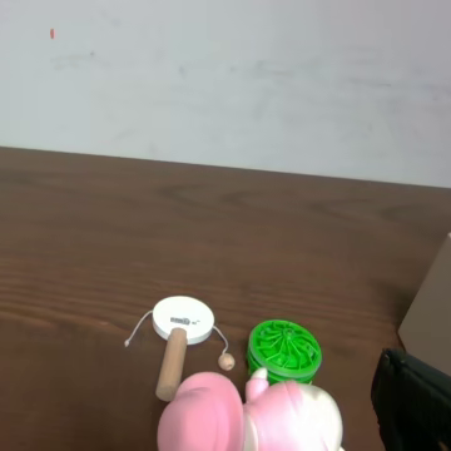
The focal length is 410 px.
[request] Estimate how much forward motion is left before the fingertips draw even with the green round ridged toy at (283, 346).
[reply] 15.3 cm
[request] For the pink toy at (286, 420), what's the left/right correction for the gripper?
[reply] 6.3 cm to the right
[request] Determine the axial distance between the fingertips and the pink toy at (286, 420).
[reply] 8.3 cm
[request] Where does the green round ridged toy at (283, 346) sit laterally compared with the fingertips?
[reply] 7.9 cm to the right
